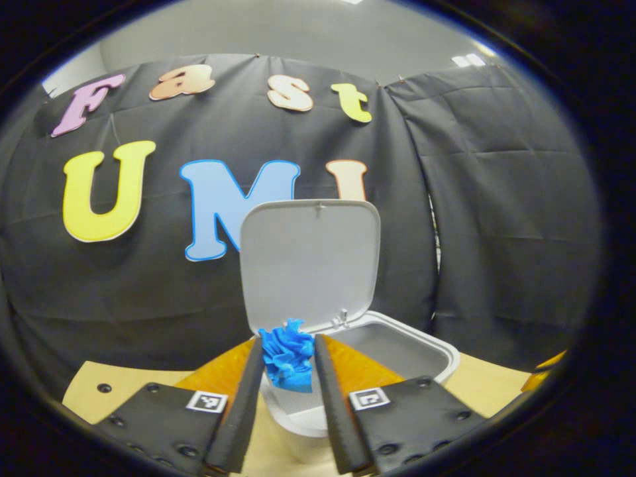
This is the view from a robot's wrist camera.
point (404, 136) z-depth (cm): 78
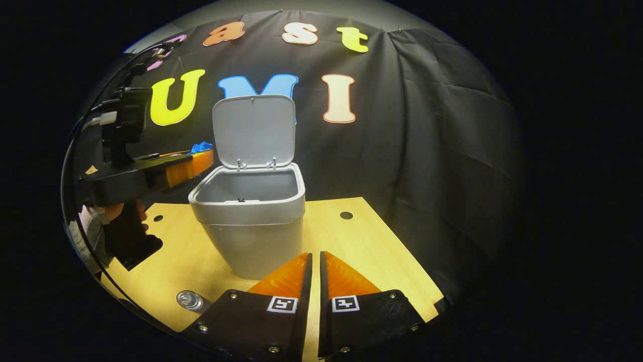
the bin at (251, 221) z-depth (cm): 23
